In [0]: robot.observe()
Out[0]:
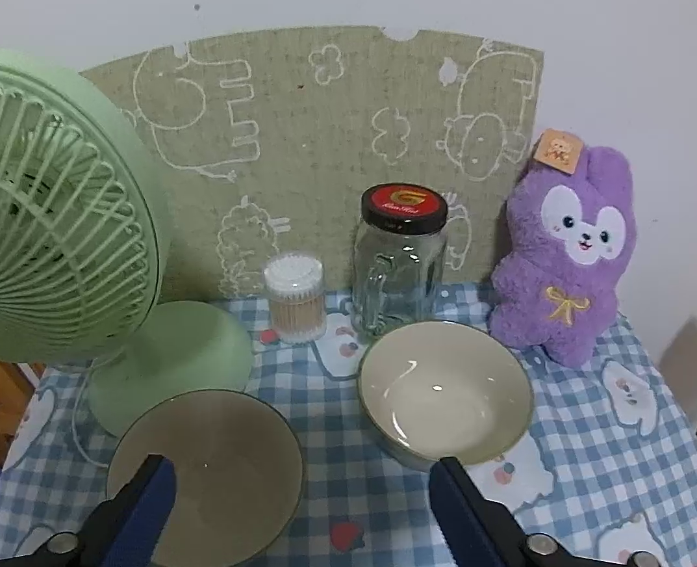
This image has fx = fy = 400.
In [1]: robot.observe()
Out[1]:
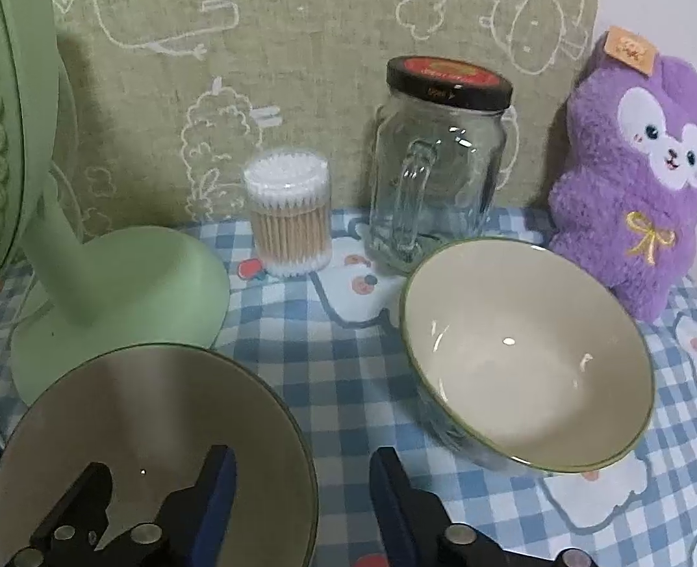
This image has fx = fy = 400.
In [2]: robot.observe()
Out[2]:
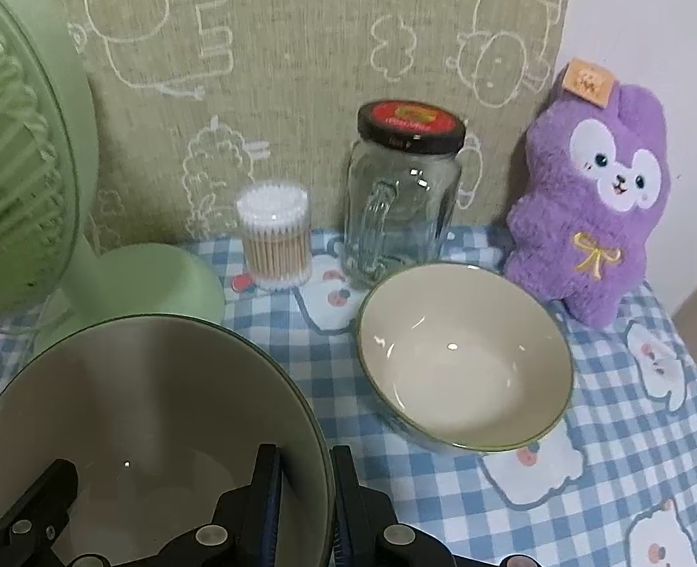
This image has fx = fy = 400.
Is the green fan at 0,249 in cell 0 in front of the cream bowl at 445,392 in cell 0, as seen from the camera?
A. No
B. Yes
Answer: B
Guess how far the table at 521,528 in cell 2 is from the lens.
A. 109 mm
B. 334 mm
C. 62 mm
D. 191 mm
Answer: D
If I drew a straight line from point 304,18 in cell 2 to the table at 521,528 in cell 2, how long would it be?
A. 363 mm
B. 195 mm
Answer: A
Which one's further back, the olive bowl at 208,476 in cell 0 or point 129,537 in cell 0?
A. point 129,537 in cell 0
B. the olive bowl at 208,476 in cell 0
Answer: B
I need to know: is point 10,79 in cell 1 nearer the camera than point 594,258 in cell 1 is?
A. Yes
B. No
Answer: A
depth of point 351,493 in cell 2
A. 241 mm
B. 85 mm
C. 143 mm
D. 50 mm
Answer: B
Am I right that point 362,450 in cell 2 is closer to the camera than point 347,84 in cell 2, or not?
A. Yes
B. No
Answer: A
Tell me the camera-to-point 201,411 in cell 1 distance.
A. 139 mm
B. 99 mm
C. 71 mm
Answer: A
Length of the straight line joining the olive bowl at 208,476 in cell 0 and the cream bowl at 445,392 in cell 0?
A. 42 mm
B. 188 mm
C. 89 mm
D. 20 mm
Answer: B
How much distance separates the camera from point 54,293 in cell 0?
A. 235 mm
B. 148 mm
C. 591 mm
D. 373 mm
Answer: B
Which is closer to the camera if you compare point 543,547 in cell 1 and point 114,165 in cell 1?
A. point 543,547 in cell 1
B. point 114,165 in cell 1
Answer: A
